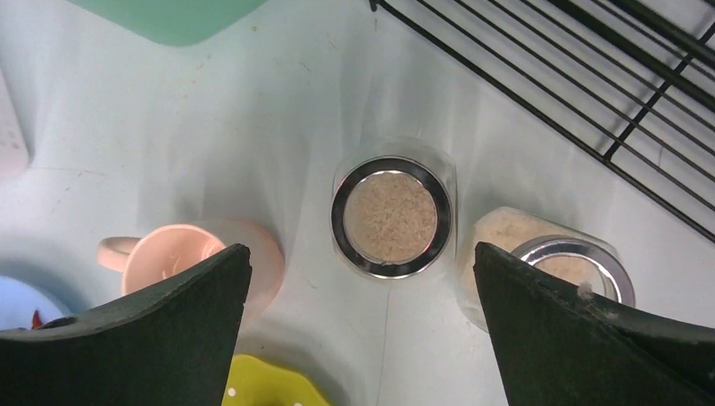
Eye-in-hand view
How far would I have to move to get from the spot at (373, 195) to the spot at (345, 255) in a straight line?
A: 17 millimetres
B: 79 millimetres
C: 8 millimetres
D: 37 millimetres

D

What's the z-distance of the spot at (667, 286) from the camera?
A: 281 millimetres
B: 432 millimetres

A

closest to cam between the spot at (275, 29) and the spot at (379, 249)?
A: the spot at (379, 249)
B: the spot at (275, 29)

A

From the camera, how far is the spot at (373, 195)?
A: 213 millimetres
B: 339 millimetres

A

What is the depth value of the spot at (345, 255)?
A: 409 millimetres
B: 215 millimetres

B

